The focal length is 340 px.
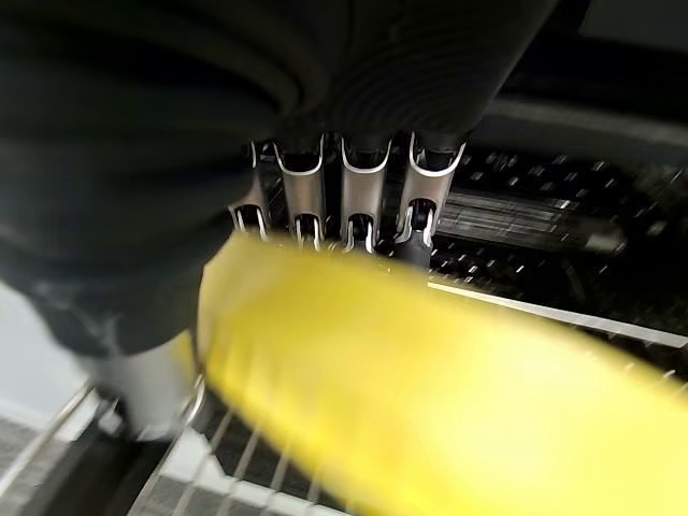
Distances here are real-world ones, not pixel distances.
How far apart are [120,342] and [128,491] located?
0.448 ft

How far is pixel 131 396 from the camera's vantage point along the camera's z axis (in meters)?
0.100

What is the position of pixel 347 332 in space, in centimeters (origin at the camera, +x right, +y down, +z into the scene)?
(0.6, 1.7, 10.0)

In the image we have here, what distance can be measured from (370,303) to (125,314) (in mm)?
59

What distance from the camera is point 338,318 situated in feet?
0.324

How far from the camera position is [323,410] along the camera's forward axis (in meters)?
0.097

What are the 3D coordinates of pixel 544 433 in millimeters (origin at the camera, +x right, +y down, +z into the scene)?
(59, 43, 92)

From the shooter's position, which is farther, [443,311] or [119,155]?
[443,311]

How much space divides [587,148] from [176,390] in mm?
153

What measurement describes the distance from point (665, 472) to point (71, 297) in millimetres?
136

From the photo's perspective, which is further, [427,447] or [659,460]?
[427,447]

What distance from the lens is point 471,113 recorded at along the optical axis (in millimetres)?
65

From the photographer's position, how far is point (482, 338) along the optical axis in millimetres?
87

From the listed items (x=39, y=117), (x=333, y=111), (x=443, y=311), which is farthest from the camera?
(x=443, y=311)

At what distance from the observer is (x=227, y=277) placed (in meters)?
0.104

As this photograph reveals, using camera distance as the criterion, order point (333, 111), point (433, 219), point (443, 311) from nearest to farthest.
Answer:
point (333, 111)
point (443, 311)
point (433, 219)

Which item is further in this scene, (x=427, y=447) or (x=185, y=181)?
(x=427, y=447)

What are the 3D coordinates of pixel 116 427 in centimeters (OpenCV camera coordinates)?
(-10.1, 7.2, 16.0)

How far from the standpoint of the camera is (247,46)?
0.045 metres

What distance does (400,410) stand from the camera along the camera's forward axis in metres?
0.102

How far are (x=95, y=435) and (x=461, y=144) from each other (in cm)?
19.7

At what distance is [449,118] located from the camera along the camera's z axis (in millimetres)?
65
